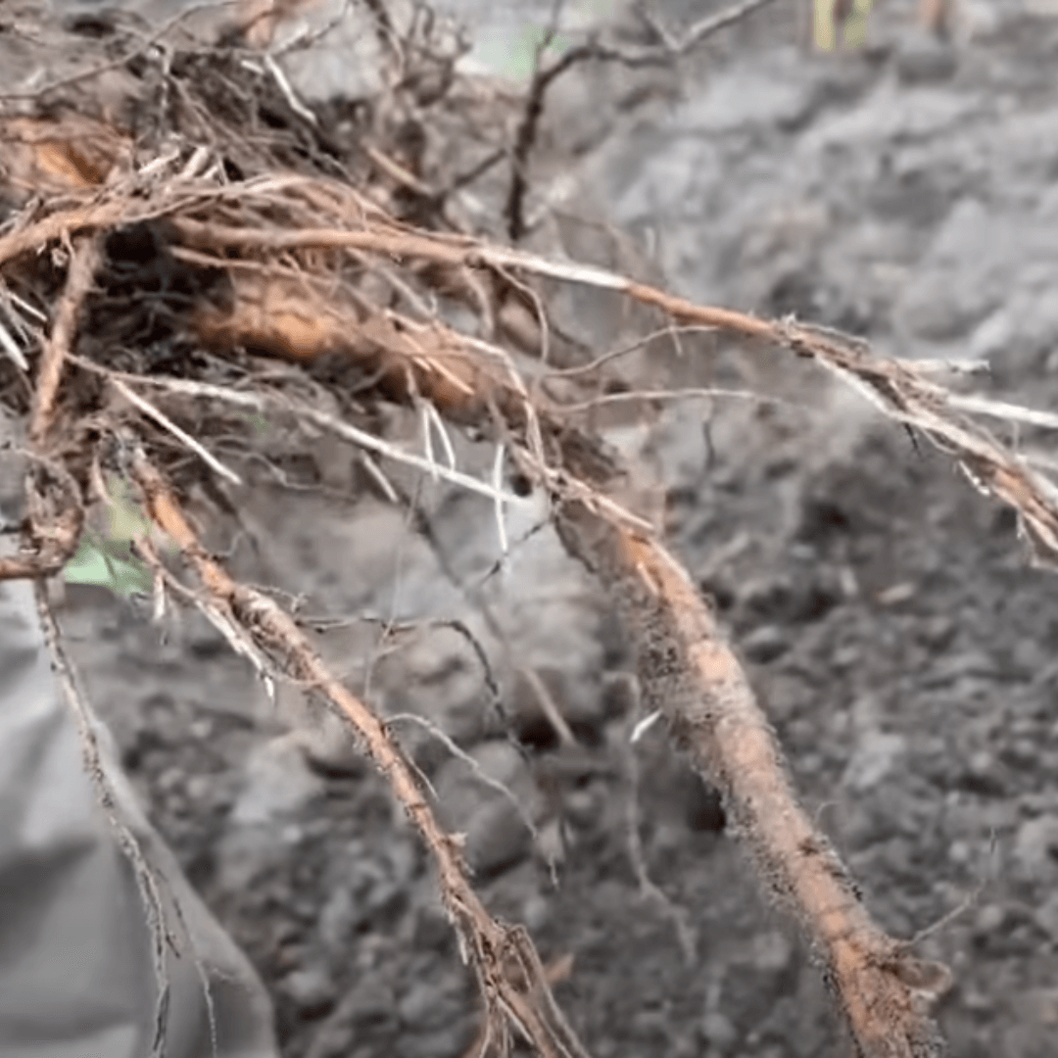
If I'm looking through this camera, how far away is point [952, 518]? No need to be exact. Say it as you would aloud.
four hundred seventy-nine millimetres
Give an estimate of the distance between point [264, 66] and the thick woody root near [759, 788]. No need to be exact. Say it as you would aloud.
one hundred seventy-six millimetres
At what distance from the camera does the thick woody root near [759, 788] appear? No need to be exact. Say it as you would aloud.
three hundred seventy-two millimetres
Need depth of point [264, 66] from the camera. No need to be exact. Say it as you would aloud.
four hundred thirty-six millimetres
how far away is point [852, 577] from point [952, 518]
No need to be exact. Say it as you would aloud.
twenty-five millimetres
what depth is point [985, 779] at
No need to be exact. Say it as you would aloud.
four hundred forty-two millimetres
Distance of point [852, 577] from the lens? No need to be exact. Say it as you would aloud.
four hundred seventy-six millimetres
